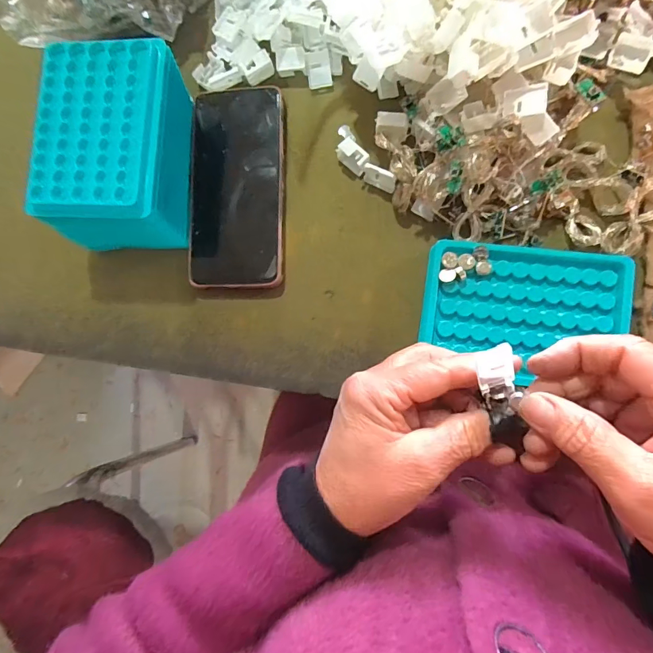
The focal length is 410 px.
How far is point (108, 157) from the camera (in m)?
0.285
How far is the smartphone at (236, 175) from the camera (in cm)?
34.1
